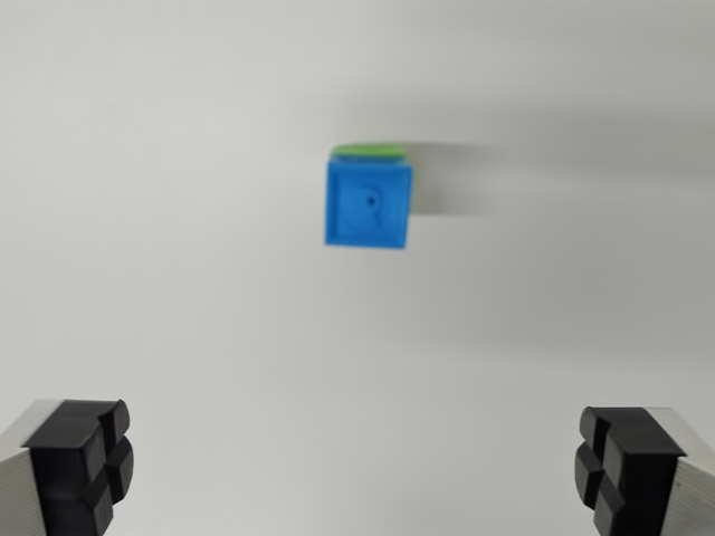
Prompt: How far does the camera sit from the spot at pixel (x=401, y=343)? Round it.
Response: 20 in

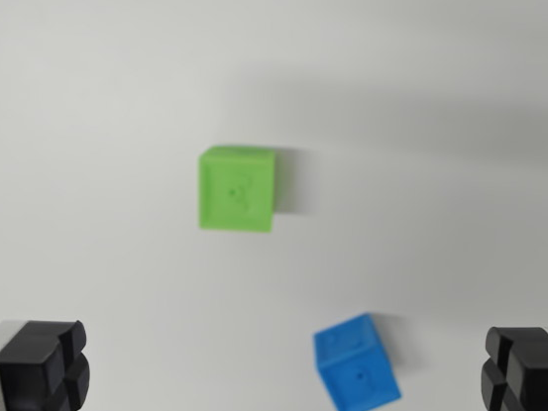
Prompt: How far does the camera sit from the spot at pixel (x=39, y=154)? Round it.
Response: 17 in

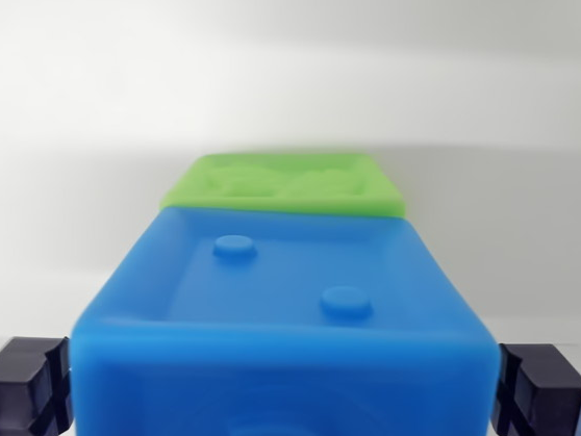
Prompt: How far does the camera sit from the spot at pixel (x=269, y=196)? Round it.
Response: 5 in

